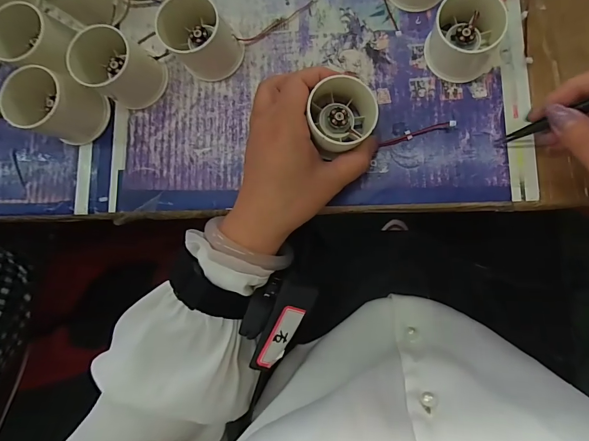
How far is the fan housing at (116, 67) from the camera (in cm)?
30.3
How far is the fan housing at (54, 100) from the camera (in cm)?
30.1
